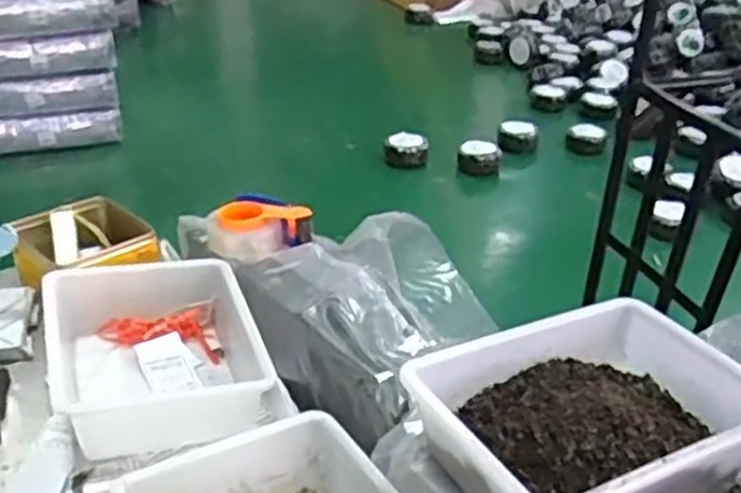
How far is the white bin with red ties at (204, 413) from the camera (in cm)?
122.2
